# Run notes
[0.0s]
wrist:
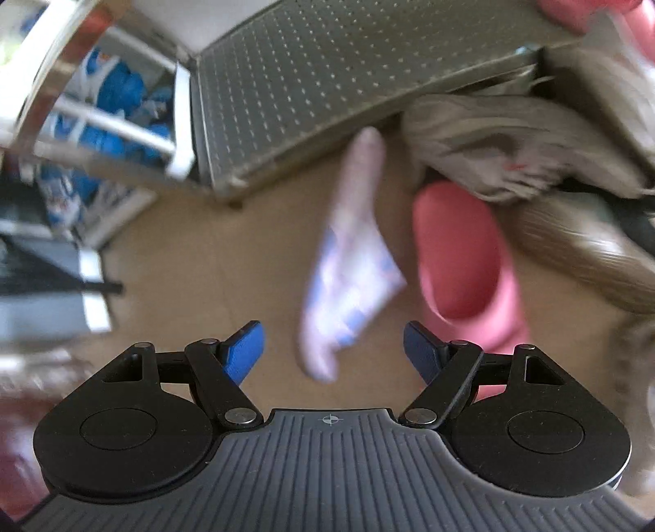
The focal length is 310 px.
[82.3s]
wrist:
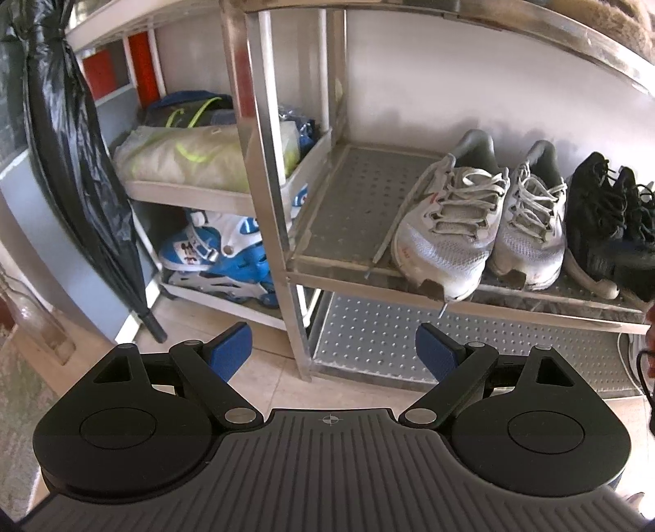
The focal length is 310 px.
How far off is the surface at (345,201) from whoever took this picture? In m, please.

0.392 meters

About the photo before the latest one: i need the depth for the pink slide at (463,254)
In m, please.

0.249 meters

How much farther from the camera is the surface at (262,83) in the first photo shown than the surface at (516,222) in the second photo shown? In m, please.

0.060 meters

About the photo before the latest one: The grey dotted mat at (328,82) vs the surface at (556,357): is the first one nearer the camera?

no

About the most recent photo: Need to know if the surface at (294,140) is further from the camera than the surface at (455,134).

no

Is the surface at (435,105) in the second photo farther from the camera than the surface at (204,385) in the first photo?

yes

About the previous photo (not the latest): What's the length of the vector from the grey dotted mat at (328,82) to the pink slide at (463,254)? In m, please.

0.233 meters

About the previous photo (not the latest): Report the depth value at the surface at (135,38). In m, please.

0.294 meters

